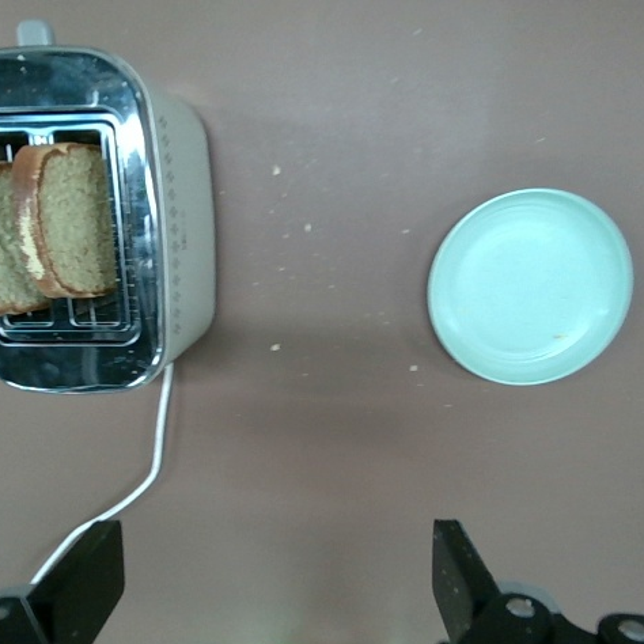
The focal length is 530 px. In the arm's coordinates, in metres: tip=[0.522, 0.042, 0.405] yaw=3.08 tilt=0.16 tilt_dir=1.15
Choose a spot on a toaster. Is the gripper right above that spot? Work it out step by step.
Toaster: pixel (38, 91)
Where the gripper would land: (324, 299)
Offset right in the image ≈ -0.184 m
Offset up in the image ≈ 0.177 m
Image right, in the arm's axes = (cos(yaw), sin(yaw)) = (cos(3.08), sin(3.08)) = (-0.998, 0.062)
Image up, in the arm's axes = (-sin(yaw), cos(yaw)) = (-0.062, -0.998)
Move = offset right × image right + offset up × image up = -0.184 × (-0.998, 0.062) + 0.177 × (-0.062, -0.998) = (0.173, -0.188) m
Goal = tip + move = (0.522, 0.042) + (0.173, -0.188) = (0.695, -0.146) m
Distance to move = √(0.173² + (-0.188)²) = 0.255 m
Lined up (within 0.02 m)? 0.255 ≥ 0.02, so no
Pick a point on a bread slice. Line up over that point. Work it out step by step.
Bread slice: pixel (59, 180)
Where the gripper would land: (324, 299)
Offset right in the image ≈ -0.166 m
Offset up in the image ≈ 0.118 m
Image right, in the arm's axes = (cos(yaw), sin(yaw)) = (cos(3.08), sin(3.08)) = (-0.998, 0.062)
Image up, in the arm's axes = (-sin(yaw), cos(yaw)) = (-0.062, -0.998)
Move = offset right × image right + offset up × image up = -0.166 × (-0.998, 0.062) + 0.118 × (-0.062, -0.998) = (0.158, -0.128) m
Goal = tip + move = (0.522, 0.042) + (0.158, -0.128) = (0.680, -0.086) m
Distance to move = √(0.158² + (-0.128)²) = 0.203 m
Lined up before the move (within 0.02 m)? 0.203 ≥ 0.02, so no
